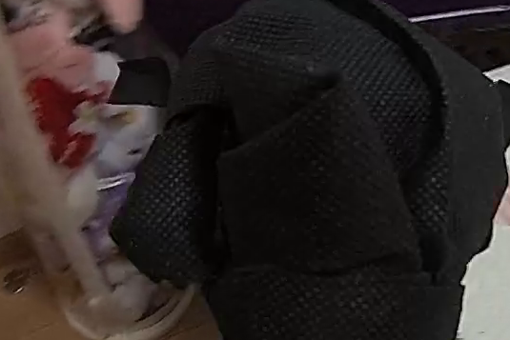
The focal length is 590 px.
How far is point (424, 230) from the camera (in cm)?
10.3
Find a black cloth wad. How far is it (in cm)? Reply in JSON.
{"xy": [321, 178], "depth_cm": 9.1}
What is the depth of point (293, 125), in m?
0.090
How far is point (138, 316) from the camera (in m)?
0.968
